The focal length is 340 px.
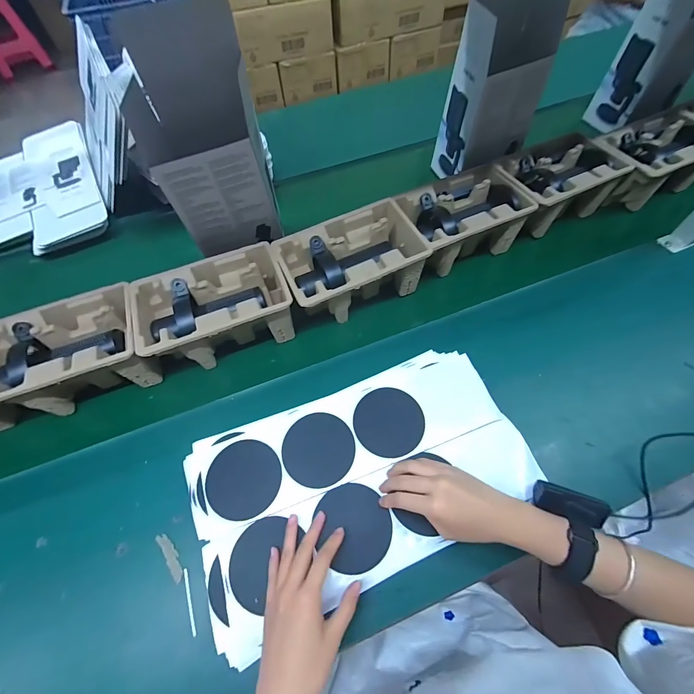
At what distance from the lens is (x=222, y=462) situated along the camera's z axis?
0.445 meters

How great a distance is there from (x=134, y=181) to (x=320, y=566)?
0.770 m

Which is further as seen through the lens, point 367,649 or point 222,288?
point 222,288

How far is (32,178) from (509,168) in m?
1.092

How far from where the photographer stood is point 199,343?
50.2cm

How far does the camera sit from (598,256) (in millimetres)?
694

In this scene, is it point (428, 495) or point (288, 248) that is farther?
point (288, 248)

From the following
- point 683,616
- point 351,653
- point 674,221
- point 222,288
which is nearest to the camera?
point 683,616

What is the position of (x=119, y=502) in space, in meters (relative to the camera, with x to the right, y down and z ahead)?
(-0.311, 0.213, 0.462)

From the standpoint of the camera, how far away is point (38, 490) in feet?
1.542

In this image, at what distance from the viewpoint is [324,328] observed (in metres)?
0.603

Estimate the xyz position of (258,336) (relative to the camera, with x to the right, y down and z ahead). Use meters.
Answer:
(-0.154, -0.018, 0.590)

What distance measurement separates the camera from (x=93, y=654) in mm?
385

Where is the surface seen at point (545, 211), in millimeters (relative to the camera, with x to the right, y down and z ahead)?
(359, -246, 613)

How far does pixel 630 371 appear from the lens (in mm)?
547

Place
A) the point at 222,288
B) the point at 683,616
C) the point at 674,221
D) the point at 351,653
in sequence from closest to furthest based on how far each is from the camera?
the point at 683,616, the point at 351,653, the point at 222,288, the point at 674,221

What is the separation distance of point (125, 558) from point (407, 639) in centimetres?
37.1

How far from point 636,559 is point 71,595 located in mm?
628

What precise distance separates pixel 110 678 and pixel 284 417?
0.337 metres

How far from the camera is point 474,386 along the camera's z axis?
47.6cm

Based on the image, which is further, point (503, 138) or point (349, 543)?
point (503, 138)

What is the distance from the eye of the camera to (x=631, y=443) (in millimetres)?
466

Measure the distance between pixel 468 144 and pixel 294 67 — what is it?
4.170 feet
